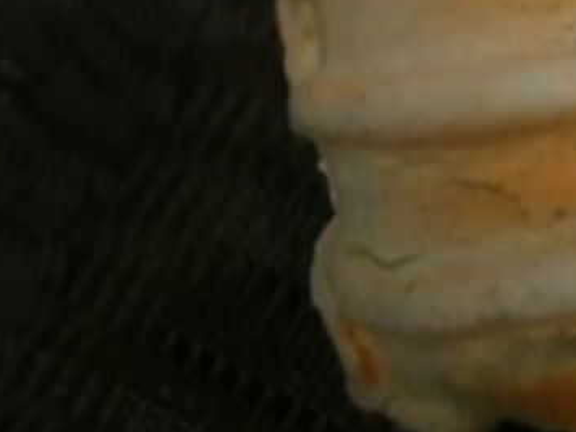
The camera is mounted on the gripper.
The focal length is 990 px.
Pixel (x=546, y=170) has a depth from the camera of 4 inches.
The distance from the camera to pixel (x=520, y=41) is 4 inches.
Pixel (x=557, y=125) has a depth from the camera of 4 inches.
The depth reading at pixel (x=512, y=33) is 4 inches.
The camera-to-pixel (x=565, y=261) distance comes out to 4 inches.
